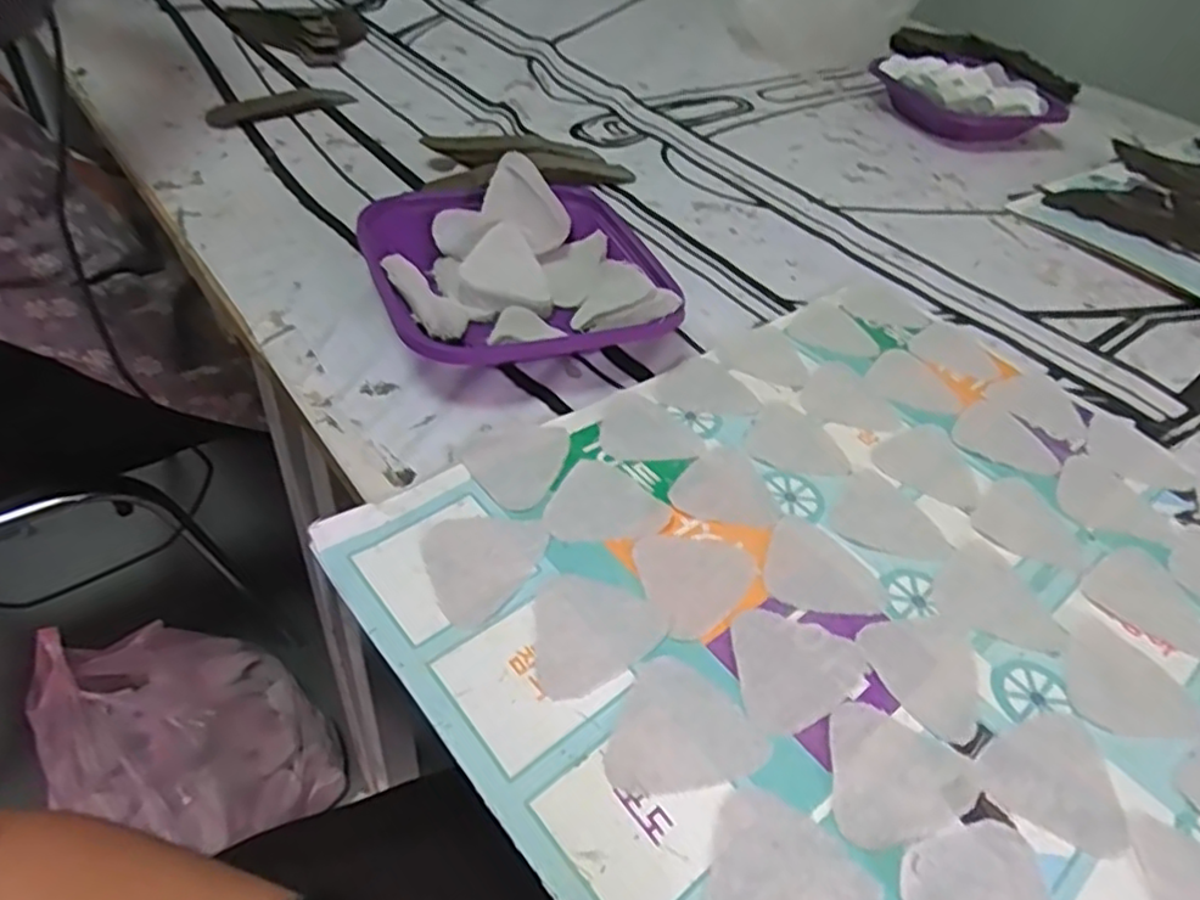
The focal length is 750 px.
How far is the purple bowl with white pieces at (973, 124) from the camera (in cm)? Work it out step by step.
Edges: (868, 70), (1068, 112)
Actual size ≈ 23.6 cm
Size in pixels = √((1068 − 868)² + (112 − 70)²) = 204 px
Distance = focal length × actual size ÷ size in pixels = 750 × 23.6 ÷ 204 = 86.8 cm
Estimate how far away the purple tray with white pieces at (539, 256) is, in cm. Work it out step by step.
Edges: (371, 277), (673, 279)
Actual size ≈ 20.2 cm
Size in pixels = √((673 − 371)² + (279 − 277)²) = 302 px
Distance = focal length × actual size ÷ size in pixels = 750 × 20.2 ÷ 302 = 50.2 cm
